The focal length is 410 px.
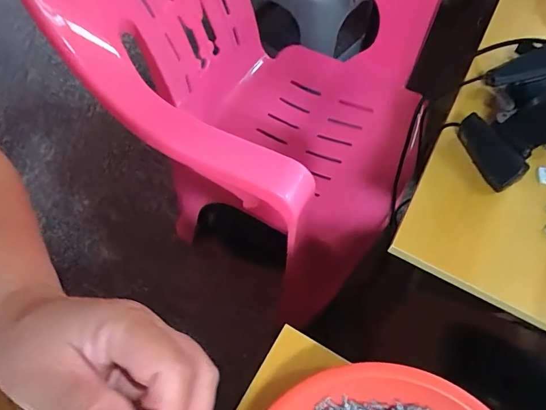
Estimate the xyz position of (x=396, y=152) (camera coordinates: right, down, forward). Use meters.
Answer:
(0.202, -0.086, 0.661)

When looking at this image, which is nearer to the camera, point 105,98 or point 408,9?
point 105,98

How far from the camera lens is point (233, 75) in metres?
0.740

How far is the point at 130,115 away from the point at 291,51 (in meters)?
0.459

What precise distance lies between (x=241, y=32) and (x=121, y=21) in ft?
0.824

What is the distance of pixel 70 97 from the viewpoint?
116.2cm

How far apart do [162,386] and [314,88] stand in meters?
0.693

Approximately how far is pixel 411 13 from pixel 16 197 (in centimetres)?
65.8

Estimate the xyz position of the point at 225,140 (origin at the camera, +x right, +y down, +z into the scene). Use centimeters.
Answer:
(-5.2, -7.1, 44.7)

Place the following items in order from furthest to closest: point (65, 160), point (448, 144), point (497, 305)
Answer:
point (65, 160) → point (448, 144) → point (497, 305)

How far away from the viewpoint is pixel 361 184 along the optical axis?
0.645 metres

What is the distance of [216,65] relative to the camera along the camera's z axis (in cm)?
71.5

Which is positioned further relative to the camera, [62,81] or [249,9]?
[62,81]

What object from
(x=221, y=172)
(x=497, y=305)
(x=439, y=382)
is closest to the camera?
(x=439, y=382)

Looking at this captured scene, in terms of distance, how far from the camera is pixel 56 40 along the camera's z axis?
0.437 meters

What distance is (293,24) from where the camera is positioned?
1049 mm

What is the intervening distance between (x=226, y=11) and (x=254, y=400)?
631 mm

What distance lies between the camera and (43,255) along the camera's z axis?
0.279 m

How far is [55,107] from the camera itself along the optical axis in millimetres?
1162

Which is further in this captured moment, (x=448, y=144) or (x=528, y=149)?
(x=448, y=144)

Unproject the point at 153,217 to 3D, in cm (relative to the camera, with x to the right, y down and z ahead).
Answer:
(-29.1, 3.1, 99.0)

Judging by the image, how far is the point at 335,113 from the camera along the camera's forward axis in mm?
745

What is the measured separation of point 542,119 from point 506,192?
67 mm
